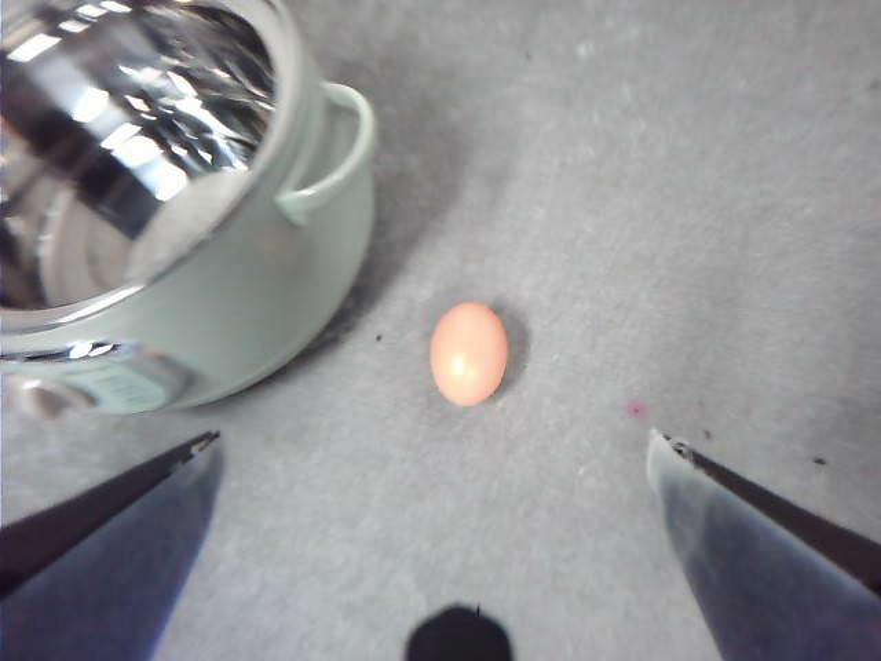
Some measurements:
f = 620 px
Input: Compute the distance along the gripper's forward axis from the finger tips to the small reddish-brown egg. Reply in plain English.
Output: In the gripper's forward direction, the gap from the tips to the small reddish-brown egg measures 7.4 in.
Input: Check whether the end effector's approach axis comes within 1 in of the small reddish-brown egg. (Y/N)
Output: N
